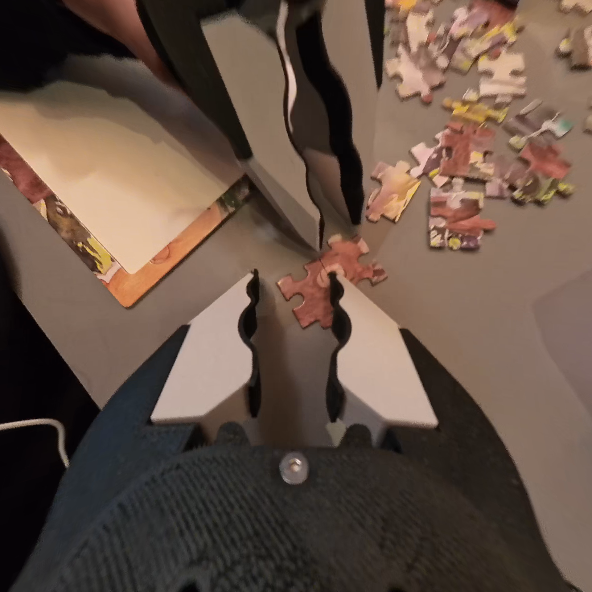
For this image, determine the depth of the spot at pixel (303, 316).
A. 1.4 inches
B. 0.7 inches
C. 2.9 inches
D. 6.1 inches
D.
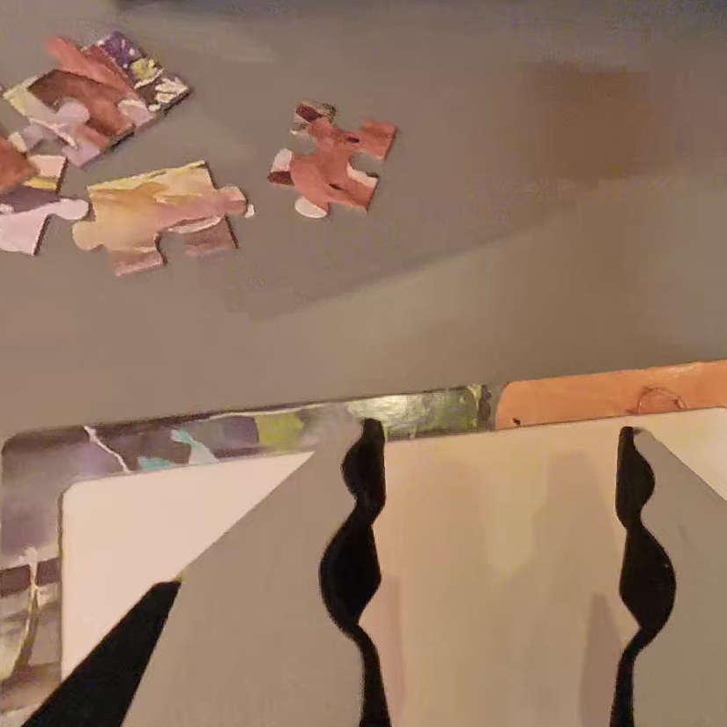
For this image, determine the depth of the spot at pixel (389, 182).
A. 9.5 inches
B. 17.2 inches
A.
